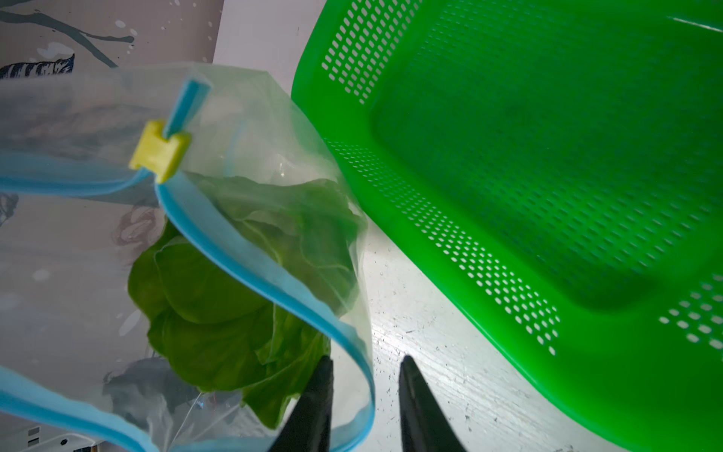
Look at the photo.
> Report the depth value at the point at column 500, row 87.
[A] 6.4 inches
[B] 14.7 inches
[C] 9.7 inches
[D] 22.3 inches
C
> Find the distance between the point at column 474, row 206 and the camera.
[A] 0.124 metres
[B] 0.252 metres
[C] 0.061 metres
B
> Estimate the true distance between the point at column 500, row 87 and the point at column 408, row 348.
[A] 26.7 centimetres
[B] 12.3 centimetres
A
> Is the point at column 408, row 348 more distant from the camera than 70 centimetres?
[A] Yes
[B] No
B
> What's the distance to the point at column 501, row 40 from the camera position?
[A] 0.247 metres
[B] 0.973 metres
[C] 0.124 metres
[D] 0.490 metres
A
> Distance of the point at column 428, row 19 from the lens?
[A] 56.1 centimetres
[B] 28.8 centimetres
B
